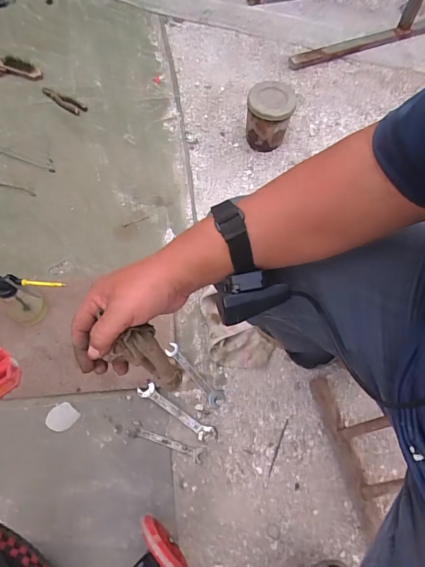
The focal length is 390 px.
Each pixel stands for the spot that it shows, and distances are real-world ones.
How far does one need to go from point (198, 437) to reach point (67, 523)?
26.7 cm

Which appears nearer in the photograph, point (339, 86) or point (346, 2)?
point (339, 86)

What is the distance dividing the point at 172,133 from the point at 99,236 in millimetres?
398

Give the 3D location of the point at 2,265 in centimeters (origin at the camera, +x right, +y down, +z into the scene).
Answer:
(-49.1, -4.2, 90.2)

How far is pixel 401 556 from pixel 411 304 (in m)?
0.223

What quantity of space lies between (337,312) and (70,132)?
0.979 metres

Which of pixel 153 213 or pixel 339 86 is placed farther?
pixel 339 86

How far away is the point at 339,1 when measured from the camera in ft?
4.296

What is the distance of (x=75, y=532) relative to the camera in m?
0.666

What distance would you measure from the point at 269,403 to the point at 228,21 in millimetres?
1261

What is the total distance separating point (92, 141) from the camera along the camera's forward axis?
1.094 meters

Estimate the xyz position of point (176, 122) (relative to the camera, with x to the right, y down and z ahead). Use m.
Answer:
(-0.106, -0.477, 1.148)

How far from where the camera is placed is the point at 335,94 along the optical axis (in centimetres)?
117.1

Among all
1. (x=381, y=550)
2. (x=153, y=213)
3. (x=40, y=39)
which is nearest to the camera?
(x=381, y=550)

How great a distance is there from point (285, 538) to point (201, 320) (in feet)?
1.408

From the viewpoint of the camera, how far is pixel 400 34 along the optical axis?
1218 mm

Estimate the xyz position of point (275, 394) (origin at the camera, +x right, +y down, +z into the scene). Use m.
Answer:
(0.130, 0.229, 0.794)

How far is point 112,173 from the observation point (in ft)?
3.419

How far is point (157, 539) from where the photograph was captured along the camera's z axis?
22.29 inches

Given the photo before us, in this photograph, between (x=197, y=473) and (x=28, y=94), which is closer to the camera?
(x=197, y=473)

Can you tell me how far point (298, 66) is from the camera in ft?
3.955

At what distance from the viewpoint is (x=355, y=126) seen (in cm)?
113.9

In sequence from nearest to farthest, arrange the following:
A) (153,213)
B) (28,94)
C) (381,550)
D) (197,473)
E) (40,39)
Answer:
(381,550) < (197,473) < (153,213) < (28,94) < (40,39)
